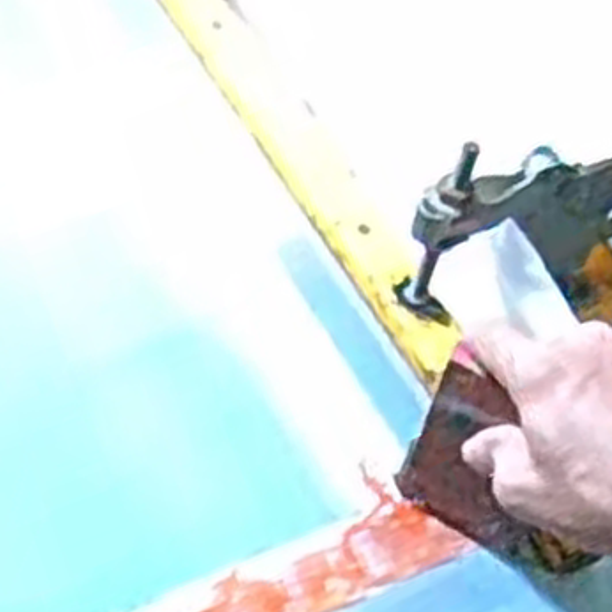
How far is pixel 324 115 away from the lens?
75.1 cm

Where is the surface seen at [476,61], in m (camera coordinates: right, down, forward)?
(0.099, -0.143, 0.746)

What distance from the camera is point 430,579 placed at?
57.7 cm

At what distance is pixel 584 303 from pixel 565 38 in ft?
0.507

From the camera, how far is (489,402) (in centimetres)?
54.0

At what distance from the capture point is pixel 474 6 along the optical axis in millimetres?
748

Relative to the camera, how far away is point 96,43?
2.758 feet

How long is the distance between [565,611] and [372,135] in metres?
0.298

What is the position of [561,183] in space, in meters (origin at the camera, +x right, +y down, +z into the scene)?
(0.124, -0.060, 0.623)

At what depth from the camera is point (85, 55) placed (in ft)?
2.764

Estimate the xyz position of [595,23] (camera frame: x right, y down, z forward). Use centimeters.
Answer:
(16.3, -16.0, 72.8)

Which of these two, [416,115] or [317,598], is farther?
[416,115]

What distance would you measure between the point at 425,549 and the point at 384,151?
24.6cm

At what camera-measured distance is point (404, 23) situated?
758mm

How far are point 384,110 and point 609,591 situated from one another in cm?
31.1

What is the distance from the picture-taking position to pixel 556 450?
478mm

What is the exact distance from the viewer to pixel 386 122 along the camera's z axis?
29.29 inches

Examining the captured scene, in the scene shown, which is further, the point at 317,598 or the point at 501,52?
the point at 501,52

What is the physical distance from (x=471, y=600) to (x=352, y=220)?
0.219 meters

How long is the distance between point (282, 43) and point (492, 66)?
12.9 cm
